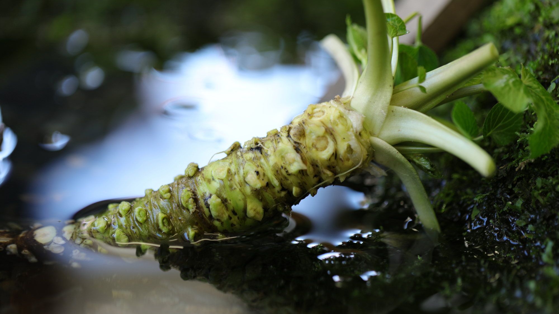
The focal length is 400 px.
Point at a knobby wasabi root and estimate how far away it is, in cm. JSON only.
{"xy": [243, 182], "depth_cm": 18.5}
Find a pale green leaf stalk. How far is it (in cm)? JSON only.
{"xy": [433, 137], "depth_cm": 17.2}
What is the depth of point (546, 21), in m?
0.24
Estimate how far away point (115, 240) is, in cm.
20.0
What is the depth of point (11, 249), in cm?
19.6
